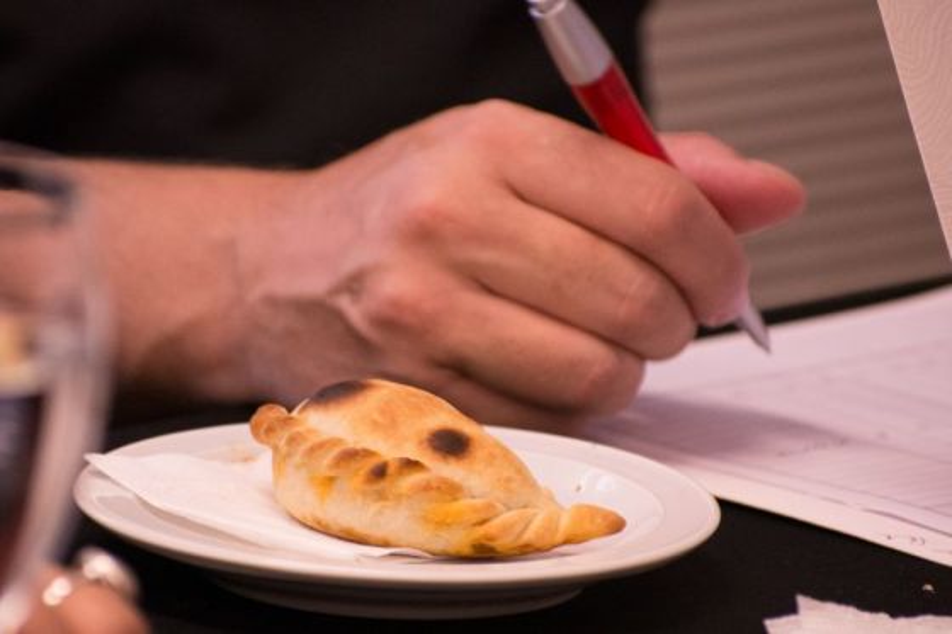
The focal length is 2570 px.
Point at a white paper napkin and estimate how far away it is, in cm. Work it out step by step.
Pixel: (226, 500)
Edges: (87, 456), (427, 554)
Size in the image = √((427 - 87)² + (554 - 456)²) = 354 px
True size ≈ 9.8 cm
Distance from the camera = focal length × true size / size in the image = 2570 × 9.8 / 354 = 71.1 cm
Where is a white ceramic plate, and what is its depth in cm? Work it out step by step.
Pixel: (430, 582)
Edges: (89, 515), (716, 526)
Size in the image = √((716 - 89)² + (526 - 515)²) = 627 px
True size ≈ 16.2 cm
Distance from the camera = focal length × true size / size in the image = 2570 × 16.2 / 627 = 66.4 cm
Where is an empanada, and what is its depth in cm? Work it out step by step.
Pixel: (412, 475)
Edges: (252, 427), (619, 529)
Size in the image = √((619 - 252)² + (529 - 427)²) = 381 px
True size ≈ 10.2 cm
Distance from the camera = focal length × true size / size in the image = 2570 × 10.2 / 381 = 68.8 cm
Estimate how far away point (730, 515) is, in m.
0.767
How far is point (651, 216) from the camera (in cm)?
82.6
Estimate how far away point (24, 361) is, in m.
0.487
